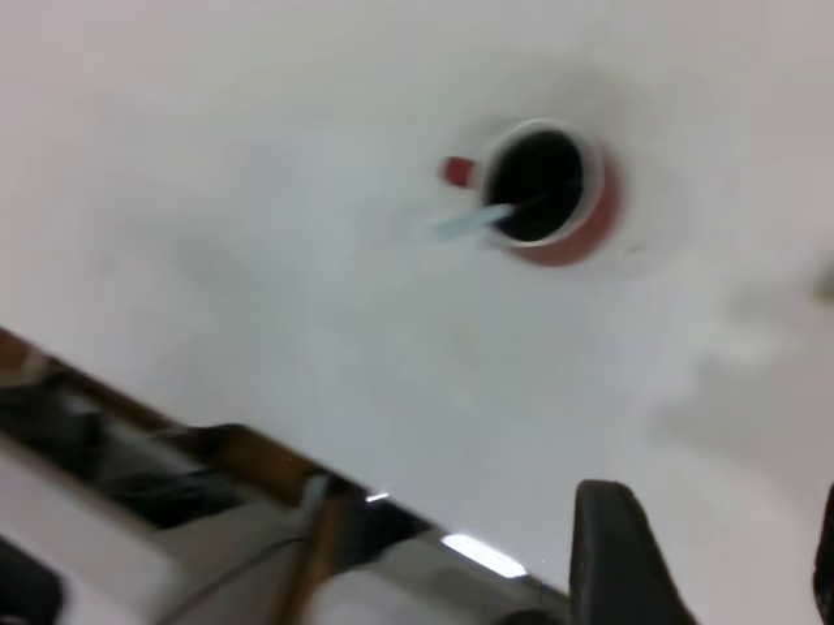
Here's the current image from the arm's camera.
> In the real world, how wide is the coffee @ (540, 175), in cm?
7.6
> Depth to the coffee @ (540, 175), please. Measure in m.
0.554
